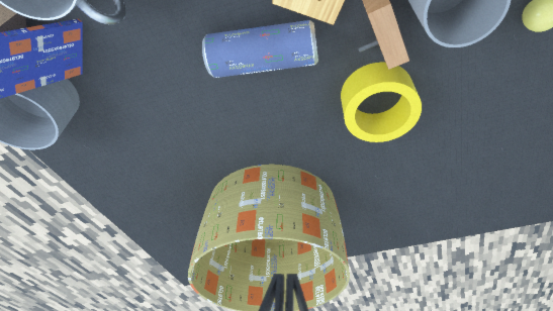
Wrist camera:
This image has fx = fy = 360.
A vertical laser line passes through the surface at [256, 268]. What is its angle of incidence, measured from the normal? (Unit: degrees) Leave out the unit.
85
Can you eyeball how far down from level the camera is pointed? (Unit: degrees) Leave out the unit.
45
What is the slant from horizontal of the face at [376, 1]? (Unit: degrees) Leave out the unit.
90
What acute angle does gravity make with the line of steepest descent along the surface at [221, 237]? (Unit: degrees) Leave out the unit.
0
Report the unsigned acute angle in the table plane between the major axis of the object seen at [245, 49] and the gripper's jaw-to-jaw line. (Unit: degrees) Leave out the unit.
7
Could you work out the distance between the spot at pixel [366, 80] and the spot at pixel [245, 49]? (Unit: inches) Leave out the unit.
6
